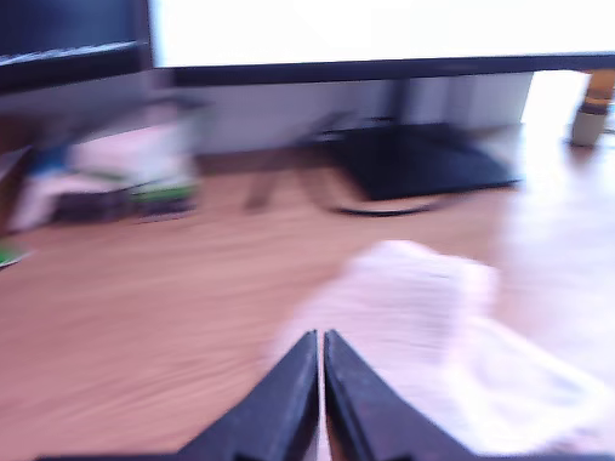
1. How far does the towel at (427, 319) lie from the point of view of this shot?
14.4 in
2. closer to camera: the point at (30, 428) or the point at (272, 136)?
the point at (30, 428)
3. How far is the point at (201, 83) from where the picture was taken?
18.3 in
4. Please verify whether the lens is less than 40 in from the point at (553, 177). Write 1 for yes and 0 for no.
1
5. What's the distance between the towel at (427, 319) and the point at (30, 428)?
9.4 in
